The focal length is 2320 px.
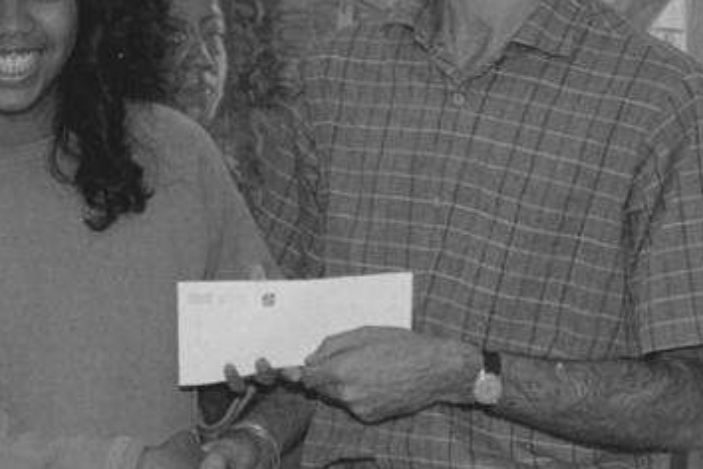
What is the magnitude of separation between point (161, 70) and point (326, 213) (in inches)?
10.0

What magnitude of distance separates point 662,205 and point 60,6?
0.65m

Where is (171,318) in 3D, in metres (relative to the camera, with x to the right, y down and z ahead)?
(-0.18, 0.09, 2.35)

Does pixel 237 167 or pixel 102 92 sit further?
pixel 237 167

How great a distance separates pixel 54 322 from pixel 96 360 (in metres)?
0.06

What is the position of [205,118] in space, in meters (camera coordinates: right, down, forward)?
(-0.26, -0.21, 4.17)

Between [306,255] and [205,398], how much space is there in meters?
0.19

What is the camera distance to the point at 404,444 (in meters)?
2.36

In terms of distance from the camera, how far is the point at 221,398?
2.47 meters

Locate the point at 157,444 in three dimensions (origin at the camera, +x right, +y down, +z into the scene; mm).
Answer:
(-195, 211, 2345)

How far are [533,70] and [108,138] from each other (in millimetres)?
442

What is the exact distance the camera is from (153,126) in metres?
2.46

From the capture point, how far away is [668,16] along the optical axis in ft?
12.5

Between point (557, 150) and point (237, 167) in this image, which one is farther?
point (237, 167)

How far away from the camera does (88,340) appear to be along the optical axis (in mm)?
2308

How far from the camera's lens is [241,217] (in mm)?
2451

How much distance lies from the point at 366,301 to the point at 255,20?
1.92m

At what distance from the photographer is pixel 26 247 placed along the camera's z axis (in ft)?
7.57

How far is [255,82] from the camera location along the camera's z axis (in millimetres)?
4150

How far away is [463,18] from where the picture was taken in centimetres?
243
